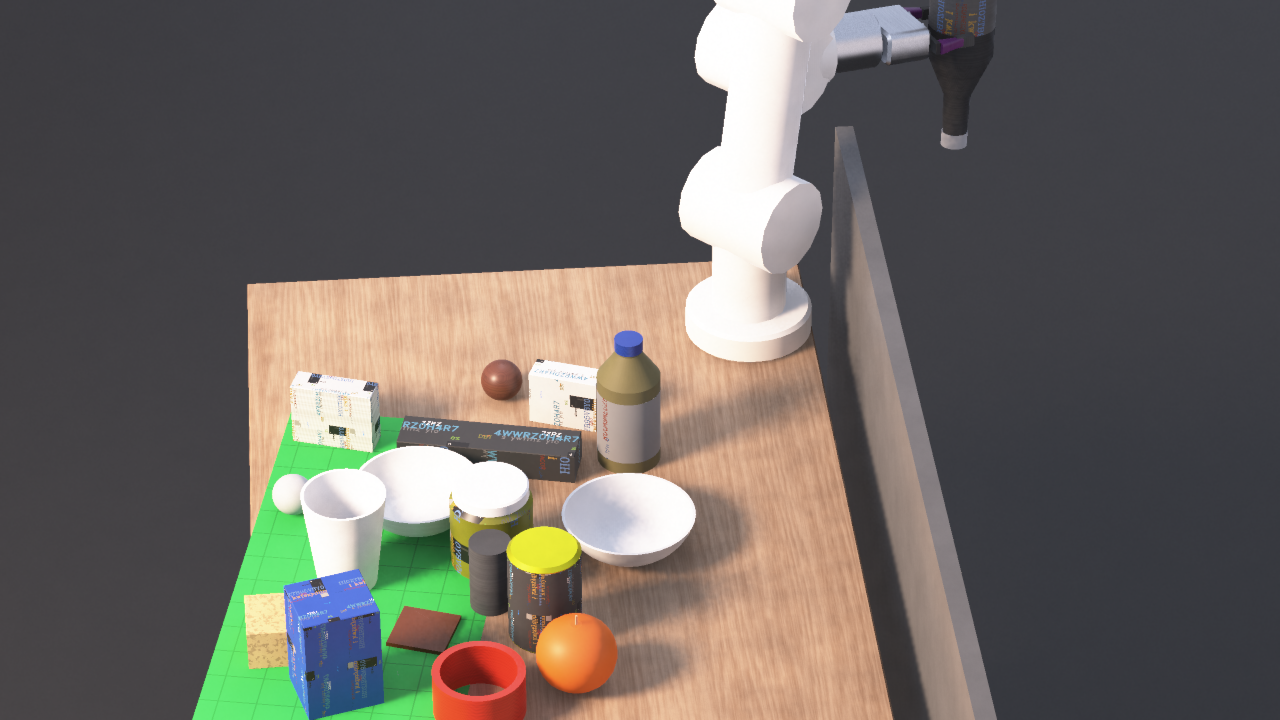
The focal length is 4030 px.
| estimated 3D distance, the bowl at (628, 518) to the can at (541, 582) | 0.25 m |
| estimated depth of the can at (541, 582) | 3.96 m |
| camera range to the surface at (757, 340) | 4.40 m |
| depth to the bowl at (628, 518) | 4.19 m |
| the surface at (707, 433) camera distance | 4.32 m |
